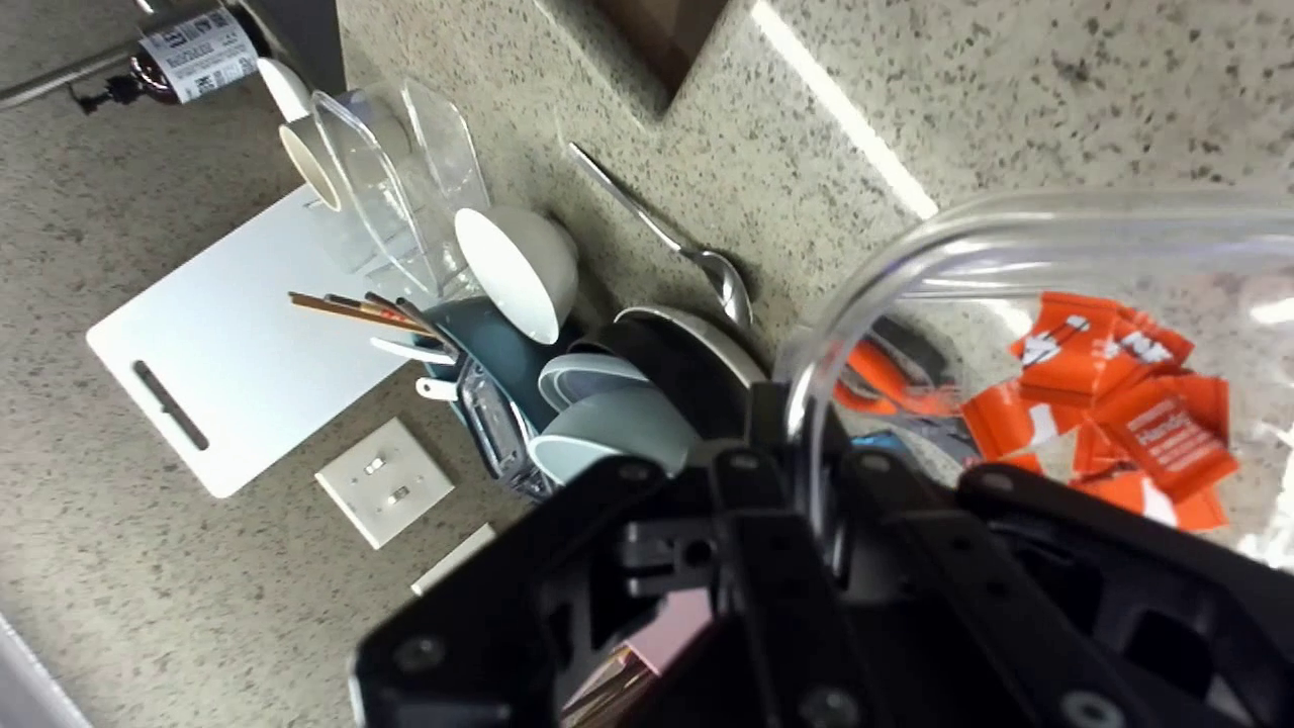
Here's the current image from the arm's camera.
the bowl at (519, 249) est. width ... 98 millimeters
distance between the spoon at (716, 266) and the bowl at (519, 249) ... 164 millimeters
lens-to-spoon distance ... 448 millimeters
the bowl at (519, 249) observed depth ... 538 millimeters
